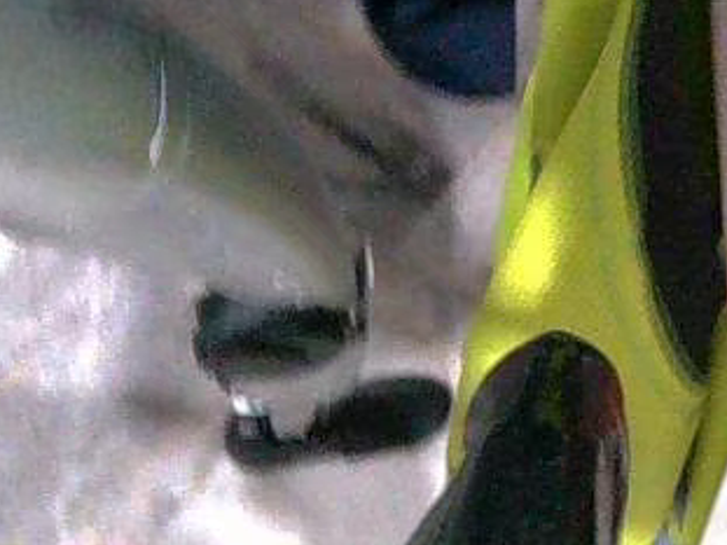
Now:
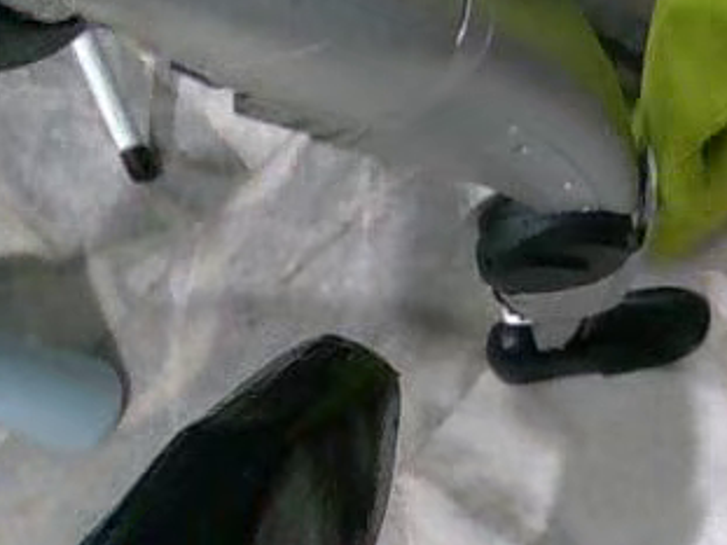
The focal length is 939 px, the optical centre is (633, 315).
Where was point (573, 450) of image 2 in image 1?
[315, 536]
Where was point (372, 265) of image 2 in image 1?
[100, 357]
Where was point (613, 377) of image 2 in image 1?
[355, 463]
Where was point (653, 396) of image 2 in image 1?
[396, 479]
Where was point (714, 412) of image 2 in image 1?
hidden
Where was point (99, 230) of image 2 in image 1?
out of view
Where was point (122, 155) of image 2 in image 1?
out of view
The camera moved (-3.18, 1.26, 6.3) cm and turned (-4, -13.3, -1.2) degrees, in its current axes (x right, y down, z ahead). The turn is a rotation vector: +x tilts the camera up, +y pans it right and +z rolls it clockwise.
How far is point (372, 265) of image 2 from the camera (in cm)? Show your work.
In image 1: (100, 357)
Lens distortion: small
With the camera's turn undone = (100, 357) rotated by (4, 13.3, 1.2) degrees = (359, 282)
Disparity in y = 282 − 265 = 17 px
Pixels from centre = 282 − 315 = -33 px
Depth = (focal length × move down − pixels from centre × move ahead) / disparity = (939 × 1.26 − (-33) × 6.3) / 17 = (1183.14 − (-207.9)) / 17 = 1391.04 / 17 = 81.8 cm
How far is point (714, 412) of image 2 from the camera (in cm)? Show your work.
In image 1: hidden, so can't triangulate
Depth by eye ≈ 73.7 cm
